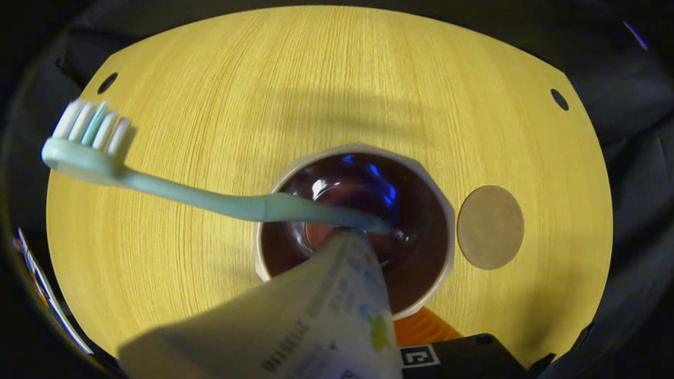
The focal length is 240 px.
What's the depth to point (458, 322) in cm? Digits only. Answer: 21.2
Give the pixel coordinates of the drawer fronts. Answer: drawer fronts not visible
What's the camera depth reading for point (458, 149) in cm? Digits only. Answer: 25.6
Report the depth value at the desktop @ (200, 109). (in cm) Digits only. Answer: 25.5
